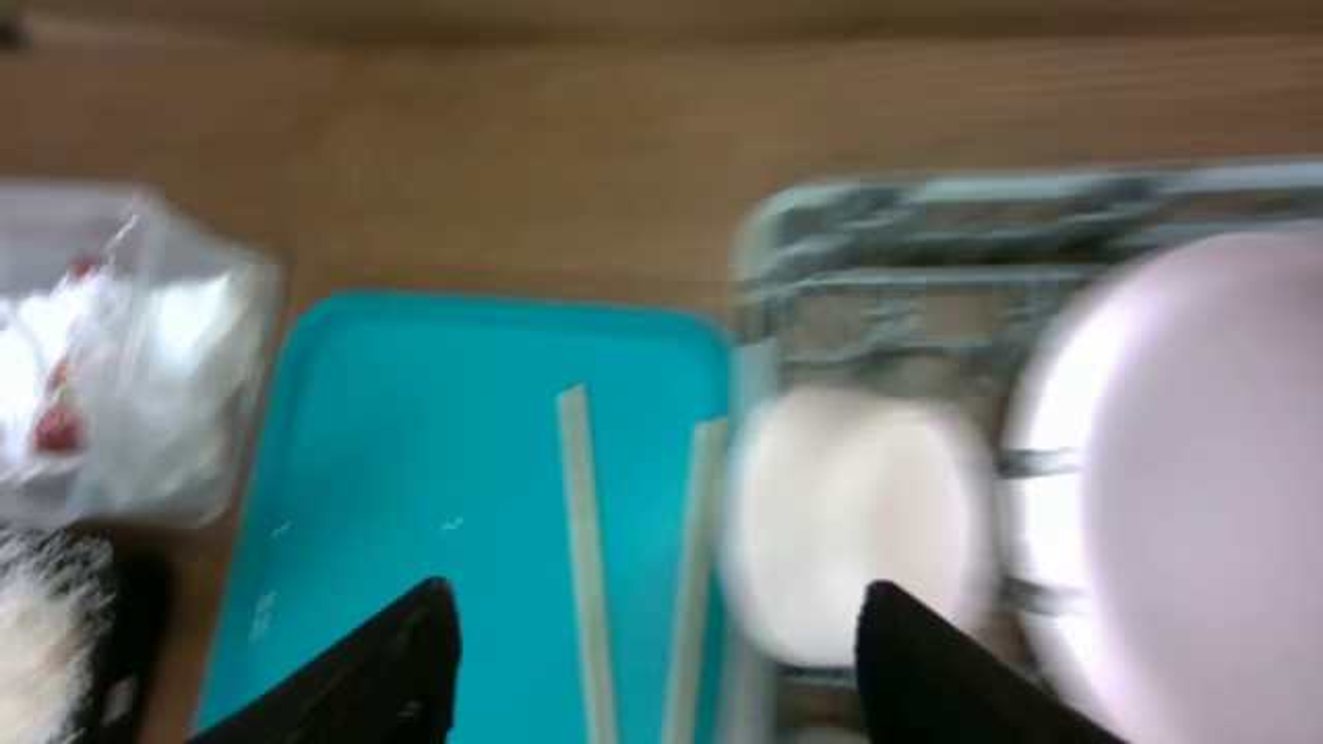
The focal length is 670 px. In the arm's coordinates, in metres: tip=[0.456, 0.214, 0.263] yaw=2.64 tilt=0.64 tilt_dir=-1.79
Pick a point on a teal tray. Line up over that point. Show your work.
Teal tray: at (406, 492)
Where the gripper would land: (744, 543)
Offset right in the image ≈ -0.212 m
Offset up in the image ≈ 0.017 m
Image right, in the arm's axes = (cos(yaw), sin(yaw)) = (cos(2.64), sin(2.64)) = (-0.877, 0.481)
Image up, in the arm's axes = (-sin(yaw), cos(yaw)) = (-0.481, -0.877)
Move = offset right · image right + offset up · image up = -0.212 · (-0.877, 0.481) + 0.017 · (-0.481, -0.877) = (0.178, -0.117) m
New position = tip + move = (0.456, 0.214) + (0.178, -0.117) = (0.634, 0.097) m
Distance to move = √(0.178² + (-0.117)²) = 0.213 m
Lined up before moving (within 0.02 m)? 0.213 ≥ 0.02, so no
